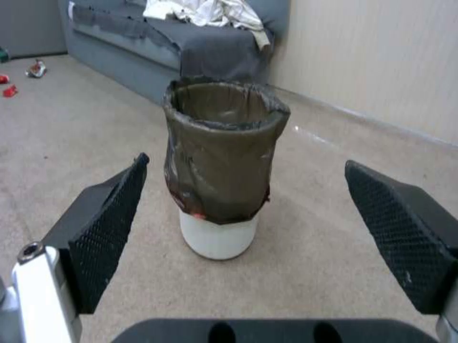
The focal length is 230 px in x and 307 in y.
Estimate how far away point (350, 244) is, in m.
0.61
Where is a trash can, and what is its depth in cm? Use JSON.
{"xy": [220, 166], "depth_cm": 42.3}
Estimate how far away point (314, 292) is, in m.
0.49
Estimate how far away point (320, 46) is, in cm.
137.6
